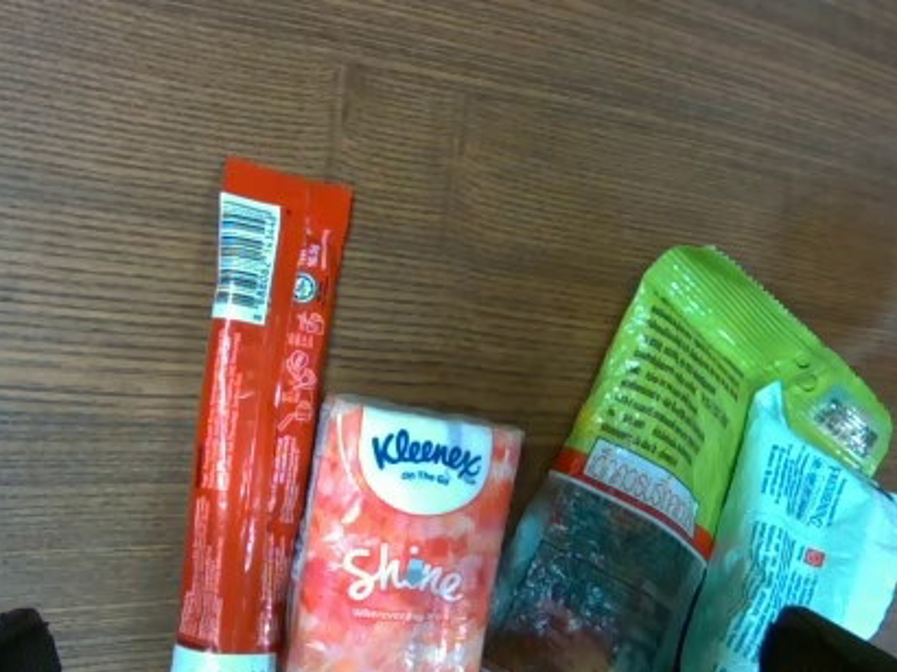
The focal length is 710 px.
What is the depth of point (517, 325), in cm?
22.1
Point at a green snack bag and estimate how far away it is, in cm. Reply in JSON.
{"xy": [602, 561], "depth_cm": 20.6}
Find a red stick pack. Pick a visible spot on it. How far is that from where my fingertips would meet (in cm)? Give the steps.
Where the fingertips would meet: pixel (406, 647), depth: about 9.5 cm
Red stick pack: pixel (283, 230), depth: about 18.7 cm
Ahead = object depth - fingertip depth = 18.7 - 9.5 = 9.2 cm
Right of the fingertips: about -3.3 cm
Down from the fingertips: about -7.7 cm
Total distance = sqrt(ahead^2 + right^2 + down^2) = sqrt(9.2^2 + (-3.3)^2 + (-7.7)^2) = 12.4 cm
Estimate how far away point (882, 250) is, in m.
0.279
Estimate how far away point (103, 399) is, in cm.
17.9
